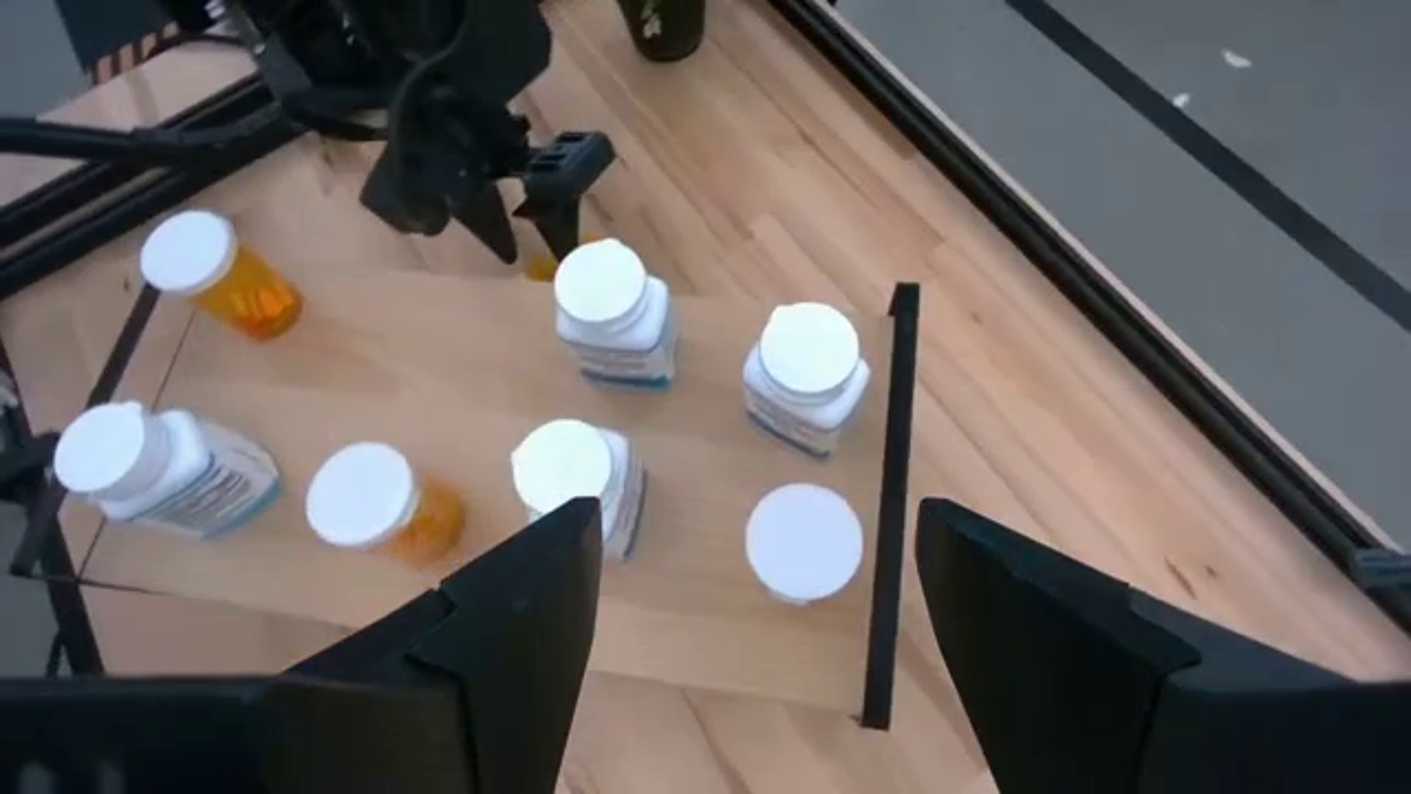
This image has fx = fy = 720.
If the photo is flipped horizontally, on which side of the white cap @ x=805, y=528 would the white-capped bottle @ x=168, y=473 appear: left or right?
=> Right
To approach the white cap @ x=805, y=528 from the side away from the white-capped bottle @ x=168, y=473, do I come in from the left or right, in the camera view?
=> Right
